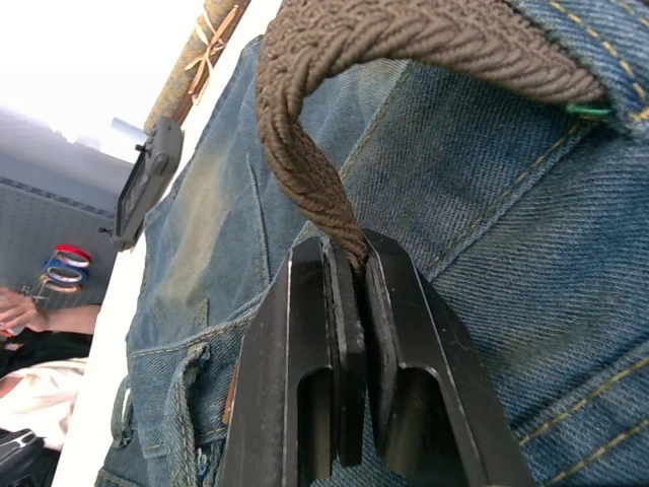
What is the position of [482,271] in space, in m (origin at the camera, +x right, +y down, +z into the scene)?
(0.035, 0.008, 0.087)

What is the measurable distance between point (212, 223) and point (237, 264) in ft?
0.22

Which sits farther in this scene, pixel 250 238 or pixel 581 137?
pixel 250 238

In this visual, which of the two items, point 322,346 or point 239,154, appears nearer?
point 322,346

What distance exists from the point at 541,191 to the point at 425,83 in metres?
0.04

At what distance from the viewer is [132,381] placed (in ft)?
0.81

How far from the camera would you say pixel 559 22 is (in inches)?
2.49

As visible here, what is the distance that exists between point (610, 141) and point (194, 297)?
23.3 cm

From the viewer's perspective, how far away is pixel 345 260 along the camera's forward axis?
0.08 meters

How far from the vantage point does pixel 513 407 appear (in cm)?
7.7

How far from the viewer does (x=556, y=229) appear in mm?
77

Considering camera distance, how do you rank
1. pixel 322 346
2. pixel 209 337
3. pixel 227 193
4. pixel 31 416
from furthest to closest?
pixel 31 416 > pixel 227 193 > pixel 209 337 > pixel 322 346

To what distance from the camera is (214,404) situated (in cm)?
14.7

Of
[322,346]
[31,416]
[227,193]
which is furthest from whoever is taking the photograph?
[31,416]

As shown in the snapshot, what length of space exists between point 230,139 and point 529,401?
262mm

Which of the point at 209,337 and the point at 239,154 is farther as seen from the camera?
the point at 239,154

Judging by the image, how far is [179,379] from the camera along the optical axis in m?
0.16

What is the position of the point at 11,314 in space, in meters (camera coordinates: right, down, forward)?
(-0.724, 0.177, 0.894)

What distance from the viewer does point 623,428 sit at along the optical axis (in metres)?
0.06

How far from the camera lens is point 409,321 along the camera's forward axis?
0.06 m

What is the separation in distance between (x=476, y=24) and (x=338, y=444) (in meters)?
0.07

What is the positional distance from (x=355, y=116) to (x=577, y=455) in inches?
4.76

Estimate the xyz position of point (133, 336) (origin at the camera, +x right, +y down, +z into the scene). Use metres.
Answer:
(-0.169, 0.087, 0.344)
